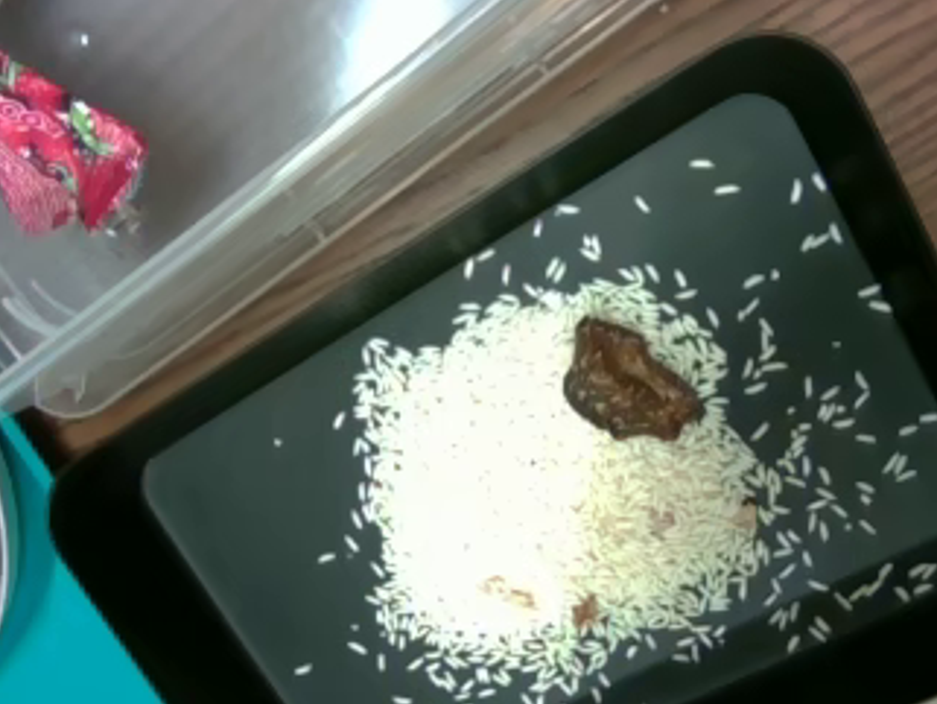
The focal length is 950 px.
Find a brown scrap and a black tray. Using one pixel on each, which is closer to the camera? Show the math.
Brown scrap: at (629, 395), depth ≈ 27.0 cm
Black tray: at (202, 509), depth ≈ 33.6 cm
Compare the depths: 27.0 < 33.6
Answer: brown scrap
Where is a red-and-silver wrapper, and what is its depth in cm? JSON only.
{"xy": [65, 156], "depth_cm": 25.6}
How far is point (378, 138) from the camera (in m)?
0.277
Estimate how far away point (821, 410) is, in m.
0.292
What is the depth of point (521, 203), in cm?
28.7
